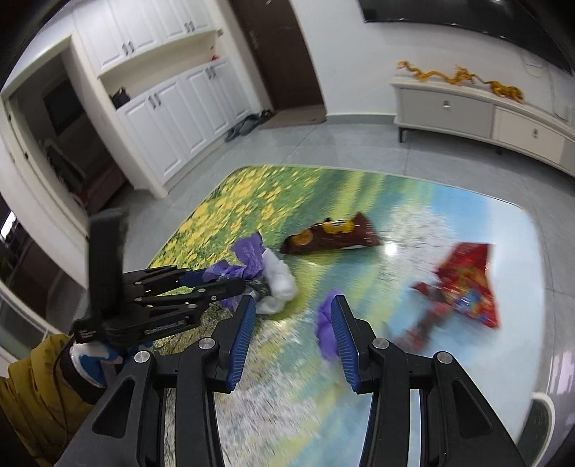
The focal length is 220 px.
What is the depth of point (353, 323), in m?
0.090
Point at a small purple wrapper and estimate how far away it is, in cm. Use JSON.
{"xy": [324, 329], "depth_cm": 16.9}
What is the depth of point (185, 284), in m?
0.219
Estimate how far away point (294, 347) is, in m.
0.194
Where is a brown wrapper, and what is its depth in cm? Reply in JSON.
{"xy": [356, 232], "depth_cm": 22.5}
